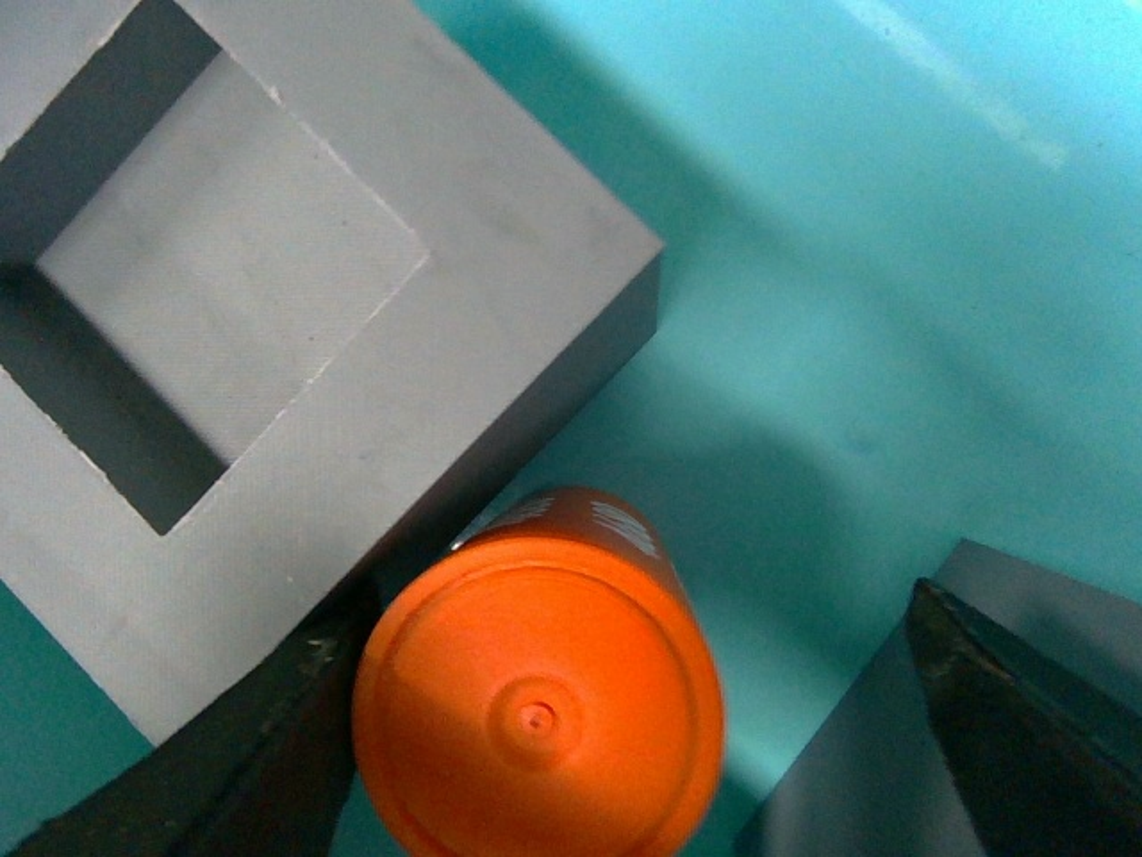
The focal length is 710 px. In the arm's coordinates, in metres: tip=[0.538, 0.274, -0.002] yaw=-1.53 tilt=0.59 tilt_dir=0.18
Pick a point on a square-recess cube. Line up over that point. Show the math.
Square-recess cube: at (268, 341)
Where the gripper would land: (628, 596)
Error right in the picture ≈ -0.051 m
Error up in the picture ≈ 0.034 m
Picture right, in the arm's axes = (cos(yaw), sin(yaw)) = (cos(-1.53), sin(-1.53)) = (0.041, -0.999)
Picture up, in the arm's axes = (-sin(yaw), cos(yaw)) = (0.999, 0.041)
Move = error right × picture right + error up × picture up = -0.051 × (0.041, -0.999) + 0.034 × (0.999, 0.041) = (0.032, 0.052) m
Target = tip + move = (0.538, 0.274) + (0.032, 0.052) = (0.570, 0.326) m
Length of the move = √(0.032² + 0.052²) = 0.061 m
Lined up to begin with (within 0.02 m)? 0.061 ≥ 0.02, so no
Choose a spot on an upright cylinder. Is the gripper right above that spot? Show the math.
Upright cylinder: at (536, 706)
Where the gripper would land: (628, 596)
Error right in the picture ≈ -0.010 m
Error up in the picture ≈ -0.011 m
Picture right, in the arm's axes = (cos(yaw), sin(yaw)) = (cos(-1.53), sin(-1.53)) = (0.041, -0.999)
Picture up, in the arm's axes = (-sin(yaw), cos(yaw)) = (0.999, 0.041)
Move = error right × picture right + error up × picture up = -0.010 × (0.041, -0.999) + (-0.011) × (0.999, 0.041) = (-0.011, 0.010) m
Target = tip + move = (0.538, 0.274) + (-0.011, 0.010) = (0.527, 0.284) m
Length of the move = √((-0.011)² + 0.010²) = 0.015 m
Lined up (within 0.02 m)? 0.015 < 0.02, so yes
